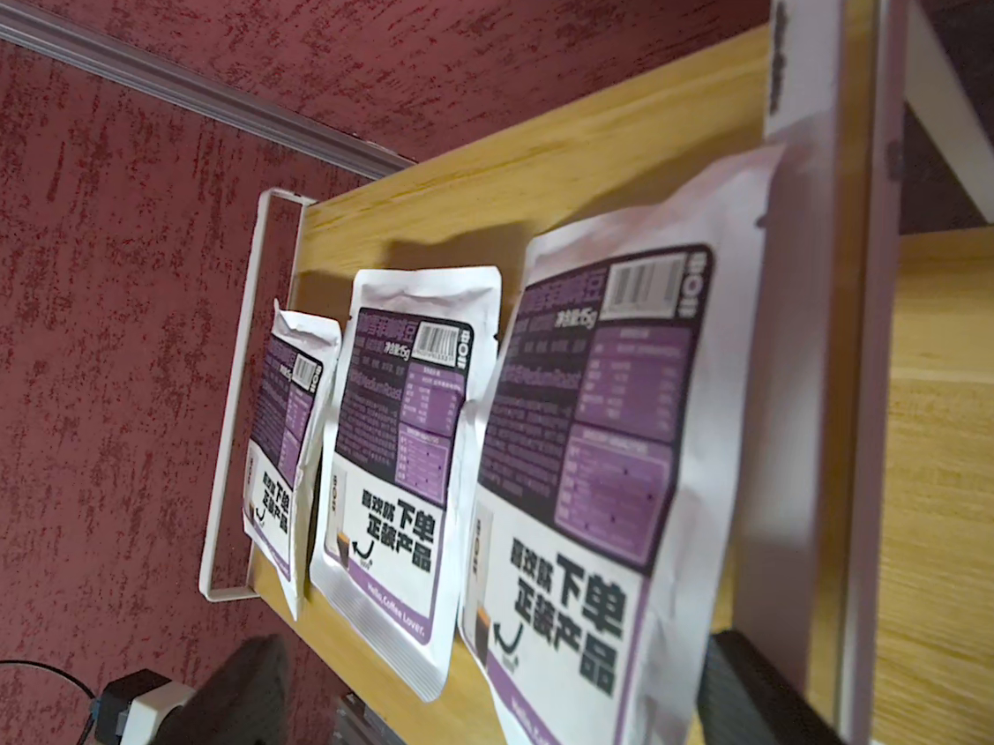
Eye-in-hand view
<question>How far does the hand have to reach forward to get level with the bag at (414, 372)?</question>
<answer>Roughly 11.1 cm.</answer>
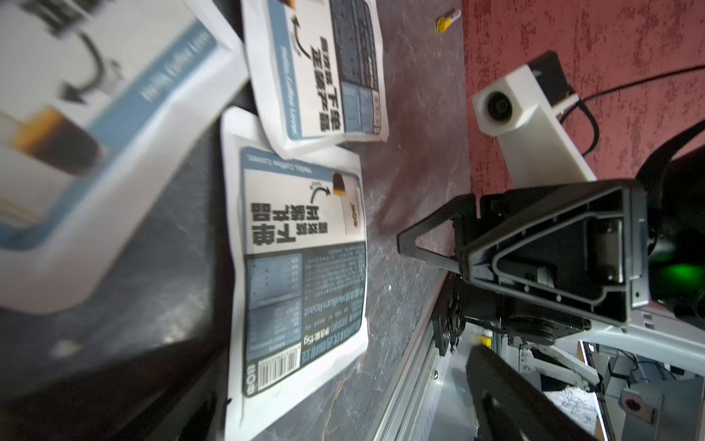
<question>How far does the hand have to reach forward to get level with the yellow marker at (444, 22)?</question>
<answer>Roughly 35.1 cm.</answer>
